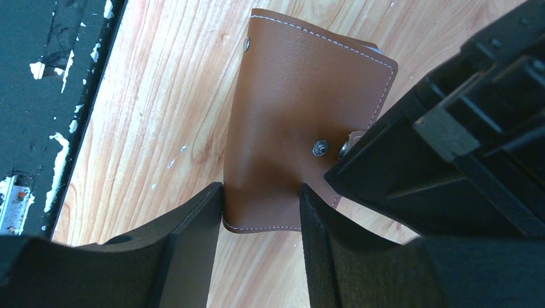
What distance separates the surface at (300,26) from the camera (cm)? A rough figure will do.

12 cm

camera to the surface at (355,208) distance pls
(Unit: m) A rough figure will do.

0.19 m

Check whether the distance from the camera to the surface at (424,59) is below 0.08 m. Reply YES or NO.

NO

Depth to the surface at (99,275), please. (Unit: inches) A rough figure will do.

2 in

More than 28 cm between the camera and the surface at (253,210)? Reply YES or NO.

NO

